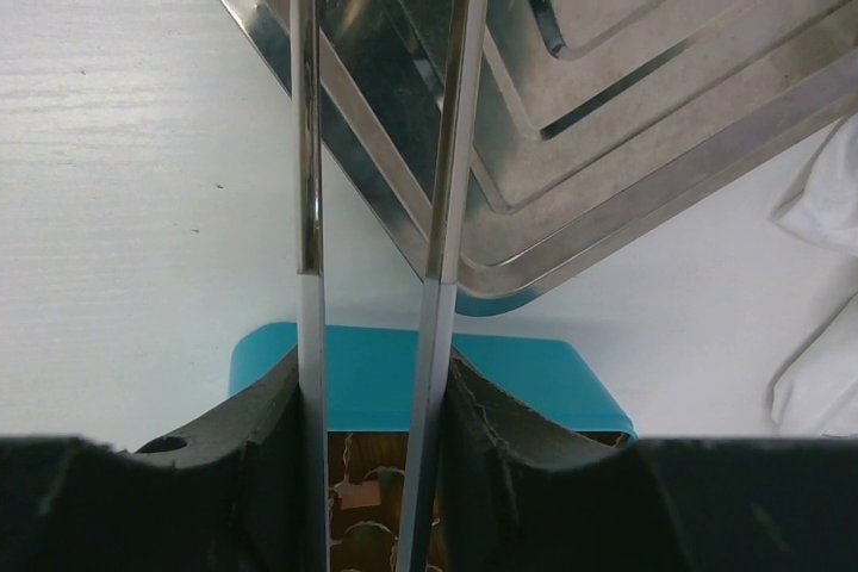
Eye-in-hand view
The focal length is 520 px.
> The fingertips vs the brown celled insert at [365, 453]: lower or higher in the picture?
The fingertips are higher in the picture.
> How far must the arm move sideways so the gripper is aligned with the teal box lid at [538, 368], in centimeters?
From here, 7.7 centimeters right.
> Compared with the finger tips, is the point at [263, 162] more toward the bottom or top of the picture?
The point at [263, 162] is nearer the top of the picture than the finger tips.
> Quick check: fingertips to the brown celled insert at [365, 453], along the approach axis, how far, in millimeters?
6 millimeters or so.
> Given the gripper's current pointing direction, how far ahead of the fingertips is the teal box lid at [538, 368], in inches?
About 1.7 inches along the axis.
